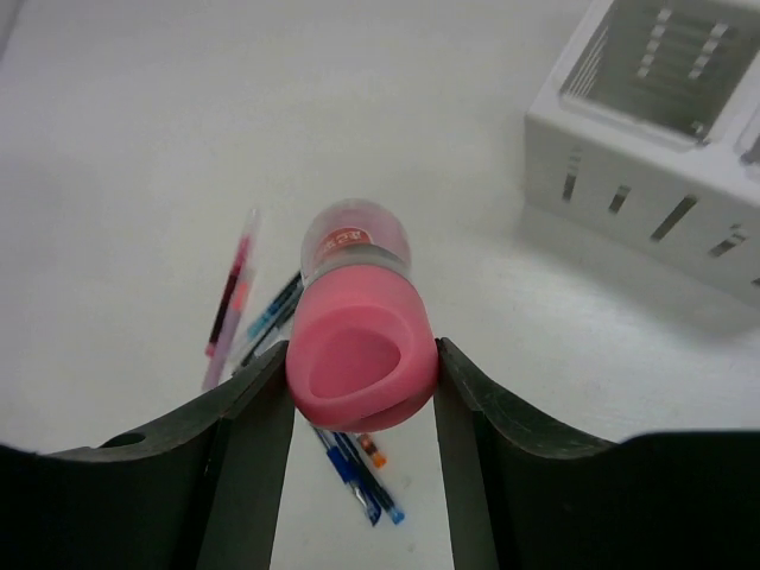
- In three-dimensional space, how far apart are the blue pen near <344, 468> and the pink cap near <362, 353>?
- Around 267 millimetres.
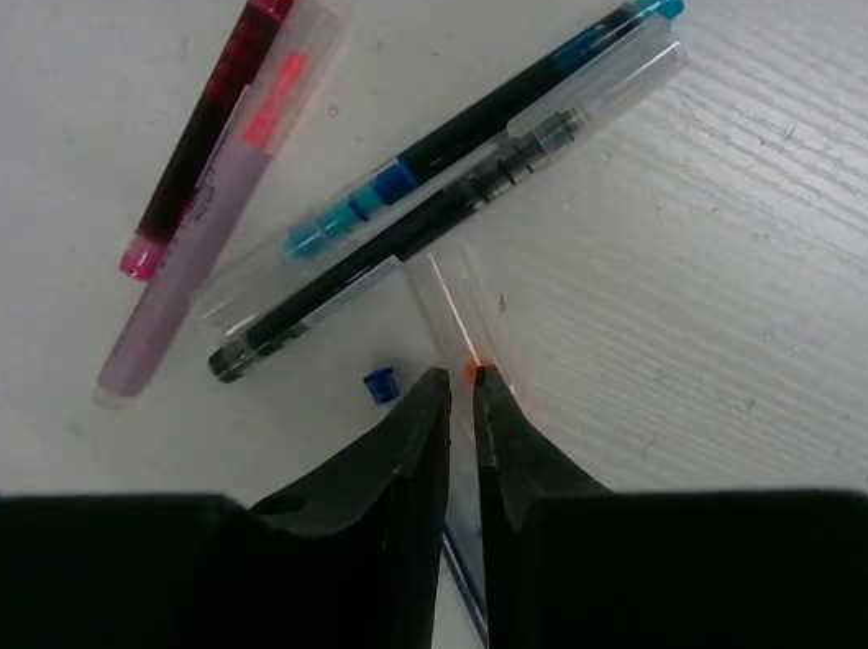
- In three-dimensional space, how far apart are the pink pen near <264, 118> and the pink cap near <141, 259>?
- Around 49 millimetres.
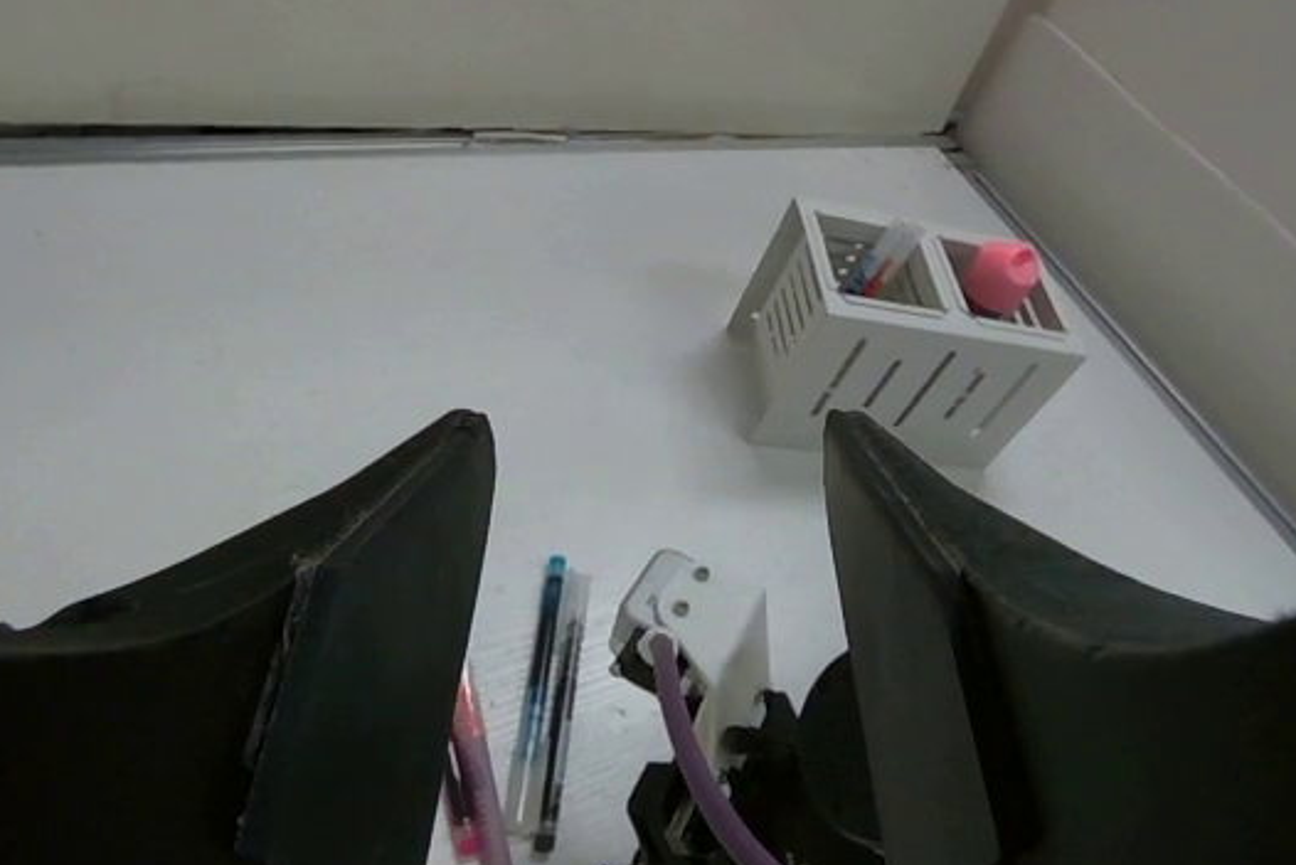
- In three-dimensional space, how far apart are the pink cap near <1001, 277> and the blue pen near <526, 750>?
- Around 393 millimetres.
